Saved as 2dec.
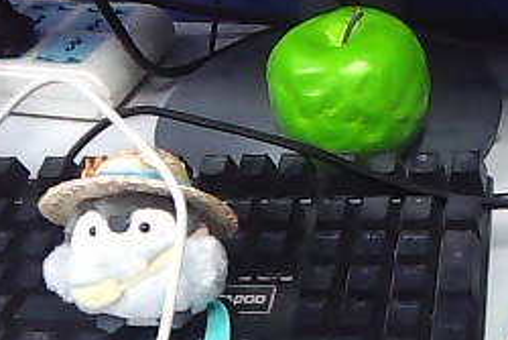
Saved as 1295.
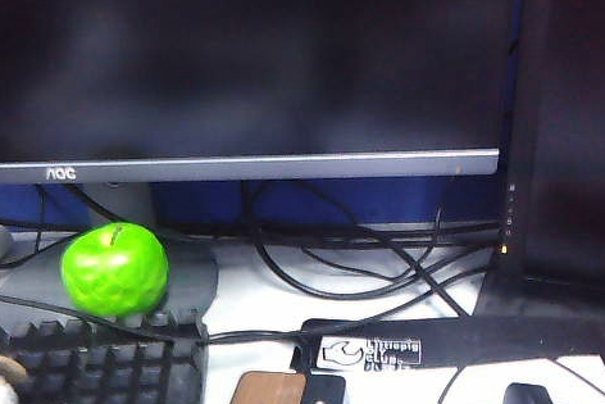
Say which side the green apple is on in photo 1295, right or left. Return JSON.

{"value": "left"}

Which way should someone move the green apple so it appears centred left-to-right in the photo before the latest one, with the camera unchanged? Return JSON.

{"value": "left"}

